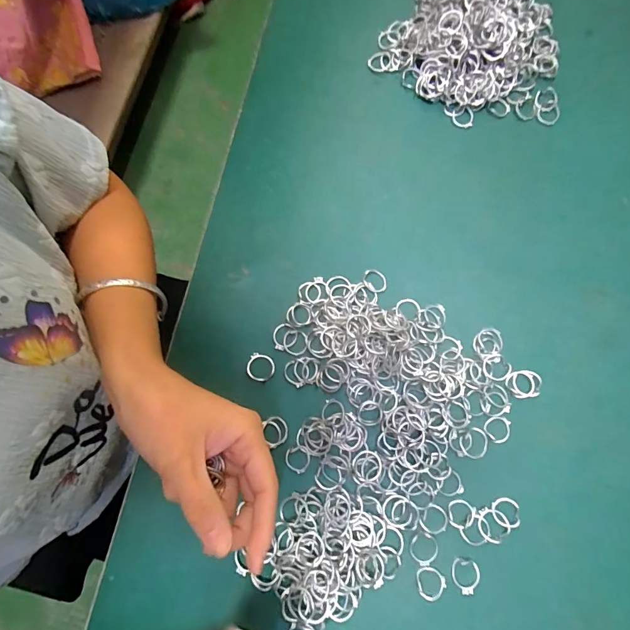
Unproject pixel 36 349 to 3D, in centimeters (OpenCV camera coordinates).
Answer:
(-15.5, 1.9, 20.9)

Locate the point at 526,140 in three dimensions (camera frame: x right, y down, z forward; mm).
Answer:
(196, -161, 341)

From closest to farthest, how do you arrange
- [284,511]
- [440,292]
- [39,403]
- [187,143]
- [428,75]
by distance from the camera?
[39,403] < [284,511] < [440,292] < [428,75] < [187,143]

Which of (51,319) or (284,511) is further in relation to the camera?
(284,511)

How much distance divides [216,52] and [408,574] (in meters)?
1.457

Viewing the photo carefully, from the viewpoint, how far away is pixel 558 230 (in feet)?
1.055

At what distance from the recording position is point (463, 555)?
0.887 feet

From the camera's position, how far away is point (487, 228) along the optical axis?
327 millimetres

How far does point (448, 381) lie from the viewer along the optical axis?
0.288 meters

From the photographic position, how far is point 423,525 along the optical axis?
10.83 inches

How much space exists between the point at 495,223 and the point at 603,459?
0.207 metres

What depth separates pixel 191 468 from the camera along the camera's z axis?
20.0 centimetres

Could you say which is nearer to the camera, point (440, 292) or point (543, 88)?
point (440, 292)

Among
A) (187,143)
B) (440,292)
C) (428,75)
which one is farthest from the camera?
(187,143)

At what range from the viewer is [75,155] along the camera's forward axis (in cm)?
28.6

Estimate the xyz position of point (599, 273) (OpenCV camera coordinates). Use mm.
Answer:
(241, -35, 313)

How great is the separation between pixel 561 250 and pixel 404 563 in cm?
28.3

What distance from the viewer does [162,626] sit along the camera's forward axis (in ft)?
0.870

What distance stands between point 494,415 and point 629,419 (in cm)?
10.6

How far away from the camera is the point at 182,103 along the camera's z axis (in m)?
1.140

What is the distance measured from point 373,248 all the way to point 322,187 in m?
0.076

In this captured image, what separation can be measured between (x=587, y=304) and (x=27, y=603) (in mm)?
1337
